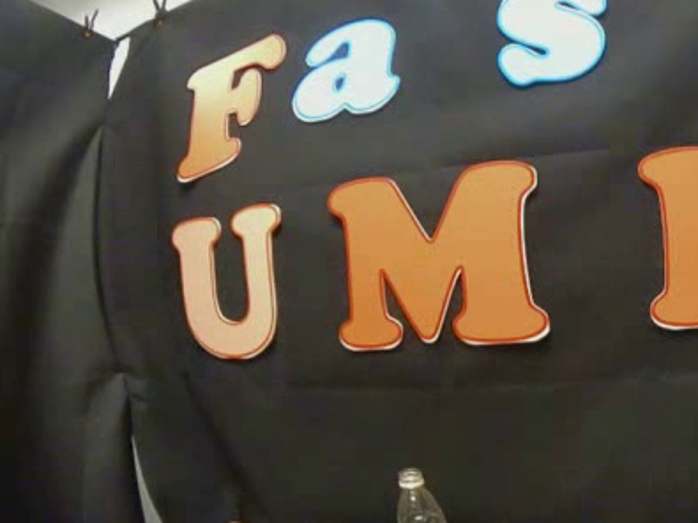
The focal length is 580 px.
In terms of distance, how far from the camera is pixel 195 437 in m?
1.188

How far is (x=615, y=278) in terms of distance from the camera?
0.754m

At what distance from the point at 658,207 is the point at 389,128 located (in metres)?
0.487

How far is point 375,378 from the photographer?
94.2 cm

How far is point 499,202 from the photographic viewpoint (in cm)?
86.3

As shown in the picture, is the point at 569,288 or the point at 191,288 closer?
the point at 569,288

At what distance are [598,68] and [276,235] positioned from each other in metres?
0.656

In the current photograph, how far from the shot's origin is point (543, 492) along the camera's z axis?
0.778 meters

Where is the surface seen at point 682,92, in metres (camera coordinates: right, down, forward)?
(0.490, -0.316, 0.735)

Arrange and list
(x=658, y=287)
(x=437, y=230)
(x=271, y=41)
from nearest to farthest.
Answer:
(x=658, y=287) → (x=437, y=230) → (x=271, y=41)

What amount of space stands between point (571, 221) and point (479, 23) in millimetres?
458

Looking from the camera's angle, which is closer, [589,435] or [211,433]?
[589,435]

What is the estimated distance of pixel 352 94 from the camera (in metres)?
1.023

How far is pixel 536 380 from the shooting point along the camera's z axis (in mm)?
801

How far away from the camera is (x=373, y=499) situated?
0.933 m

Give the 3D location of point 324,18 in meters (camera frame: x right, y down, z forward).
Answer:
(-0.109, -0.560, 1.111)

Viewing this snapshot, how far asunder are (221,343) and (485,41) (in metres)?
0.800

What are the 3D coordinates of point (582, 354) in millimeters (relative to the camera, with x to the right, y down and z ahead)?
(338, 157, 768)

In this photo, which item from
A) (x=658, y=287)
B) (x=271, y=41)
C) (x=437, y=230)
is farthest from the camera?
(x=271, y=41)

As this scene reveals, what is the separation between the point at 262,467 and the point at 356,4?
3.393 feet

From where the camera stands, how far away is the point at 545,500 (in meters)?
0.775

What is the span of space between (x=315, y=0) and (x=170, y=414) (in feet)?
3.368
